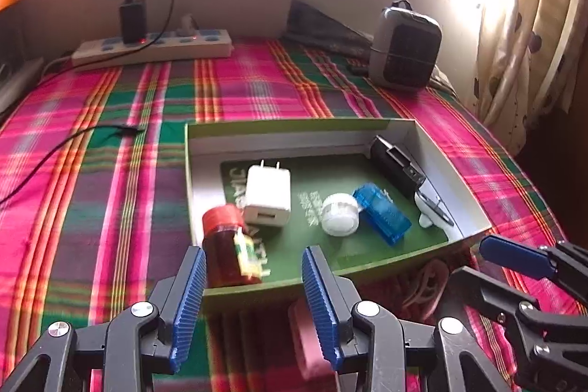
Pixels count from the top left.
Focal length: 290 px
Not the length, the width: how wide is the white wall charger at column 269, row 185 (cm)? 3.2 cm
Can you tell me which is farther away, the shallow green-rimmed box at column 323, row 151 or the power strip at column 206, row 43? the power strip
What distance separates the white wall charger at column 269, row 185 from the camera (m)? 0.210 m
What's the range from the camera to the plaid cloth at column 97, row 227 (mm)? 193 mm
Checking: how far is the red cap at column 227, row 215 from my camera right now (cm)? 17.6 cm
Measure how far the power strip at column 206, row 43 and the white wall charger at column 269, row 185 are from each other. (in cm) 29.3 cm
